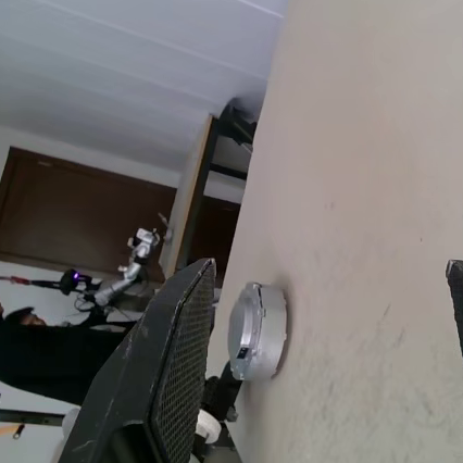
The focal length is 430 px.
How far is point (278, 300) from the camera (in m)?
0.40
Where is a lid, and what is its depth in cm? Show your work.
Position in the image: (254, 329)
Edge pixels: (257, 283), (257, 379)
Apparent size = 379 − 283 = 96 px
Physical size ≈ 8.8 cm
Depth = focal length × physical size / apparent size = 430 × 8.8 / 96 = 39.4 cm
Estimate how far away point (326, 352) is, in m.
0.30
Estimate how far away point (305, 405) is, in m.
0.31
